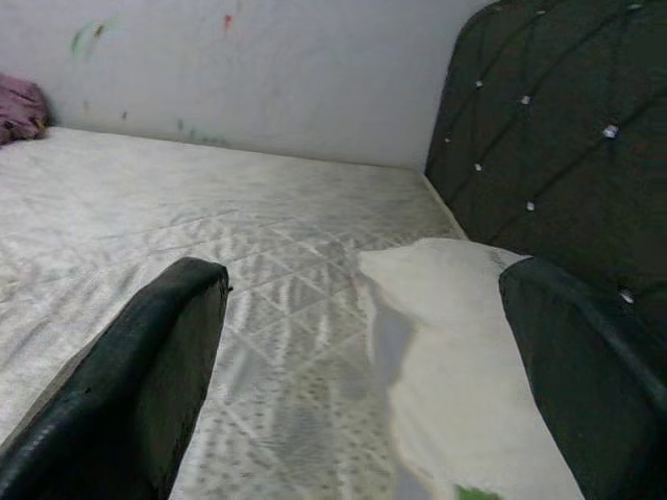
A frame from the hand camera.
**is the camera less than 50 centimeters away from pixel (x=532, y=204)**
no

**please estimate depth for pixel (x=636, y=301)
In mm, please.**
Roughly 550 millimeters.

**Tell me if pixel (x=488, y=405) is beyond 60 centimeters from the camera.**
no

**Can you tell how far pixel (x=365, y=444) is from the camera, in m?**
Somewhere near 0.518 meters.

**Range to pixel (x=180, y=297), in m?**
That's 0.075 meters.

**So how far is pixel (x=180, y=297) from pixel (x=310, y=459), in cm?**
About 47.4 centimeters, straight-line.

